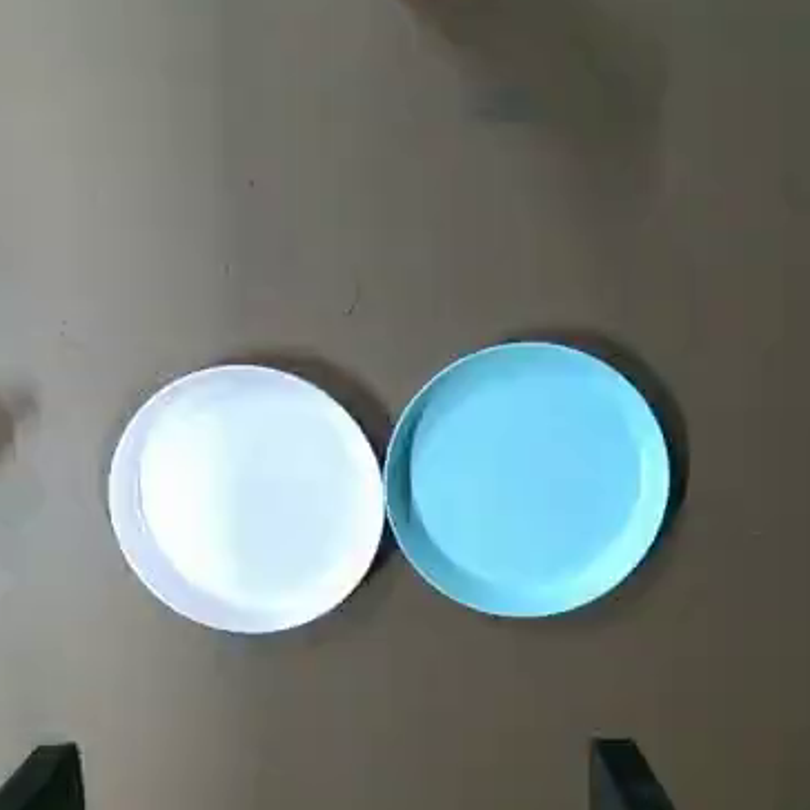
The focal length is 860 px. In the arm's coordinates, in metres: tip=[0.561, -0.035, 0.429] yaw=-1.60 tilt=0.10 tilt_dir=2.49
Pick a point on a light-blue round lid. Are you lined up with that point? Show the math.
Light-blue round lid: pixel (528, 459)
Going straight down, the gripper lands at: (415, 408)
Error right in the picture ≈ 0.074 m
Error up in the picture ≈ -0.035 m
Picture right, in the arm's axes = (cos(yaw), sin(yaw)) = (cos(-1.60), sin(-1.60)) = (-0.029, -1.000)
Picture up, in the arm's axes = (-sin(yaw), cos(yaw)) = (1.000, -0.029)
Move = error right × picture right + error up × picture up = 0.074 × (-0.029, -1.000) + (-0.035) × (1.000, -0.029) = (-0.037, -0.073) m
Target = tip + move = (0.561, -0.035) + (-0.037, -0.073) = (0.524, -0.108) m
Distance to move = √((-0.037)² + (-0.073)²) = 0.082 m
Lined up (within 0.02 m)? 0.082 ≥ 0.02, so no
